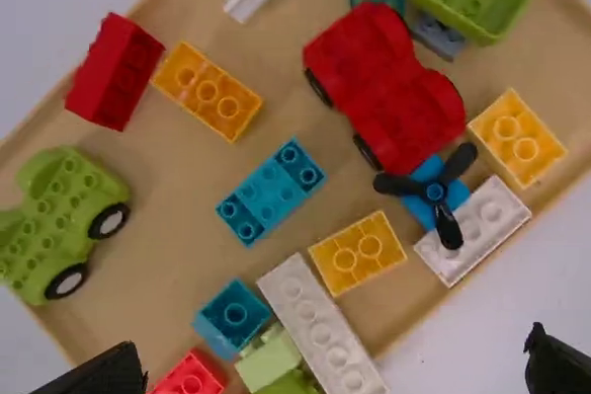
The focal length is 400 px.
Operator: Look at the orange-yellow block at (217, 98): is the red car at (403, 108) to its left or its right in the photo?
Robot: right
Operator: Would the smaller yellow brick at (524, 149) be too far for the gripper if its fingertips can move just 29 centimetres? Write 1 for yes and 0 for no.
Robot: 0
